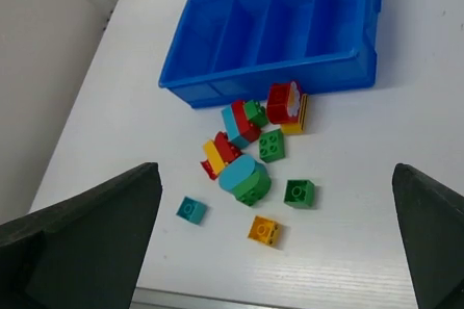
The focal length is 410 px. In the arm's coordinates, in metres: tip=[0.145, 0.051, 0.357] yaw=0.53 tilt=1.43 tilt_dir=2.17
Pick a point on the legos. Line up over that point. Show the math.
Legos: at (272, 147)
Going straight down, the gripper lands at: (450, 297)
Error right in the image ≈ -0.201 m
Error up in the image ≈ 0.208 m
Image right, in the arm's axes = (cos(yaw), sin(yaw)) = (cos(0.53), sin(0.53)) = (0.863, 0.506)
Image up, in the arm's axes = (-sin(yaw), cos(yaw)) = (-0.506, 0.863)
Move = error right × image right + error up × image up = -0.201 × (0.863, 0.506) + 0.208 × (-0.506, 0.863) = (-0.279, 0.078) m
Goal = tip + move = (0.145, 0.051) + (-0.279, 0.078) = (-0.134, 0.129) m
Distance to move = √((-0.279)² + 0.078²) = 0.290 m
Lined up before the move (within 0.02 m)? 0.290 ≥ 0.02, so no
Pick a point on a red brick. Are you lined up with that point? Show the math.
Red brick: at (282, 100)
Going straight down, the gripper lands at: (450, 297)
Error right in the image ≈ -0.162 m
Error up in the image ≈ 0.252 m
Image right, in the arm's axes = (cos(yaw), sin(yaw)) = (cos(0.53), sin(0.53)) = (0.863, 0.506)
Image up, in the arm's axes = (-sin(yaw), cos(yaw)) = (-0.506, 0.863)
Move = error right × image right + error up × image up = -0.162 × (0.863, 0.506) + 0.252 × (-0.506, 0.863) = (-0.267, 0.136) m
Goal = tip + move = (0.145, 0.051) + (-0.267, 0.136) = (-0.122, 0.187) m
Distance to move = √((-0.267)² + 0.136²) = 0.300 m
Lined up (within 0.02 m)? 0.300 ≥ 0.02, so no
